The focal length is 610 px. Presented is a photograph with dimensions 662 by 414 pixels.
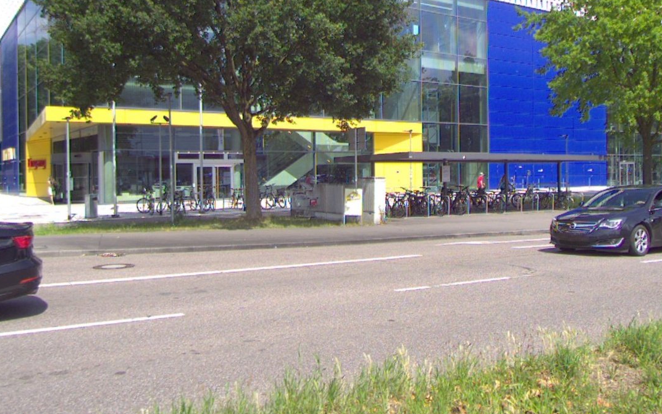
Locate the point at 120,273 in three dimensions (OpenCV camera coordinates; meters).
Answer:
(-3.27, 0.99, 9.28)

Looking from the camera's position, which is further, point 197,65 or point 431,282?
point 197,65

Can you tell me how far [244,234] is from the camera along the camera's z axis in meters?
15.3

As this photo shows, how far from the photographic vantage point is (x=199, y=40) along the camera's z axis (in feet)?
62.0

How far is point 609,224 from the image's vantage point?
43.0 ft

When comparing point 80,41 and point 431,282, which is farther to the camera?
point 80,41

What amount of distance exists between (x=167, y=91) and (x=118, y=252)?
11381mm

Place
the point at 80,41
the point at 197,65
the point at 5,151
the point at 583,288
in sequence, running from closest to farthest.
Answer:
the point at 583,288 → the point at 80,41 → the point at 197,65 → the point at 5,151

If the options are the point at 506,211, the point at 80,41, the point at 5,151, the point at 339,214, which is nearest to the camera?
the point at 80,41

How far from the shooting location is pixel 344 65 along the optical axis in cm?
2050

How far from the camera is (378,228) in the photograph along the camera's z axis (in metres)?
17.8

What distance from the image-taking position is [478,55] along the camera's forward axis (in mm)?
50133

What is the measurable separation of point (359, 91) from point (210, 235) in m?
9.52

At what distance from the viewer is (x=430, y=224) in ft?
64.5

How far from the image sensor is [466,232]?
1829 centimetres

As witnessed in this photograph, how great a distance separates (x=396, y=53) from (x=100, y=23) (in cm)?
931

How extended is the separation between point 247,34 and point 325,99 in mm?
5810

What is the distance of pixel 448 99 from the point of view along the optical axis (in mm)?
61363

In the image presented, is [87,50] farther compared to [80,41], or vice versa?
[80,41]

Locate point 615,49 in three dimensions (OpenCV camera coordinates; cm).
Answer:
(1414, -757, 3110)

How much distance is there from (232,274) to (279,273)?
701 millimetres

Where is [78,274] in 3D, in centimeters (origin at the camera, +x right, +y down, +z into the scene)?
(-388, 98, 913)

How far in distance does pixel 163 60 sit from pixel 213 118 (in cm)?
1872
